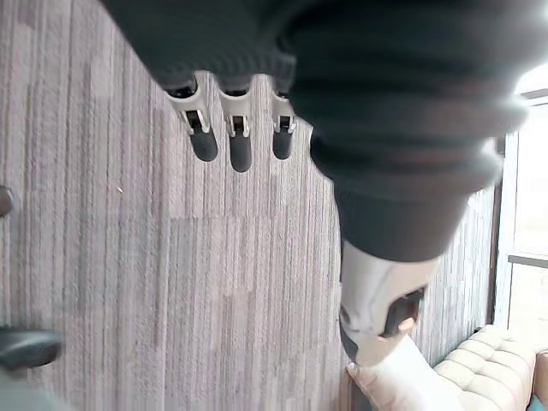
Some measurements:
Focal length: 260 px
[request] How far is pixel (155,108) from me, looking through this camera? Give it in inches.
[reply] 22.9
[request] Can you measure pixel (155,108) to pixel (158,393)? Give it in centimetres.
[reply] 67.9
